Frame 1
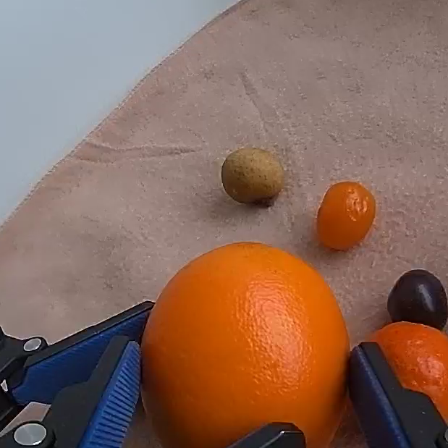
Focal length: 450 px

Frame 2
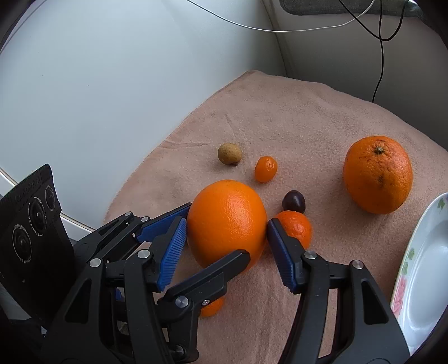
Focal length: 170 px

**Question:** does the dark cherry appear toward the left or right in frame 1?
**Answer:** Right

